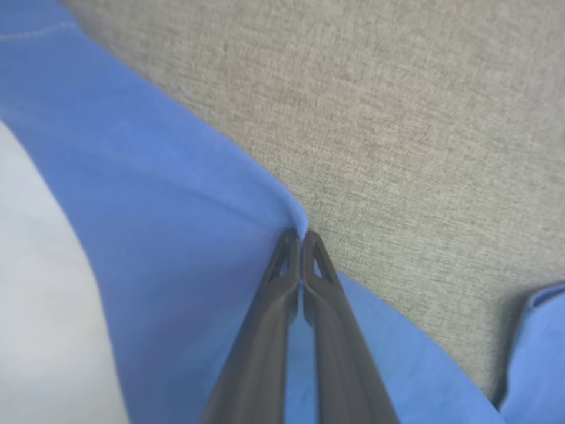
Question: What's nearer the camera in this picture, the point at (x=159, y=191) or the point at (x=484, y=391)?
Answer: the point at (x=159, y=191)

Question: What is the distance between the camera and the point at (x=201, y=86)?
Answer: 3 inches

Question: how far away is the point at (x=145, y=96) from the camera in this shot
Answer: 3 inches

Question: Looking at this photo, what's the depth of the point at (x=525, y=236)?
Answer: 4 inches

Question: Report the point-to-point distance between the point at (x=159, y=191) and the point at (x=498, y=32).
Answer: 5 inches

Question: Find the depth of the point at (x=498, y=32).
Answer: 4 inches

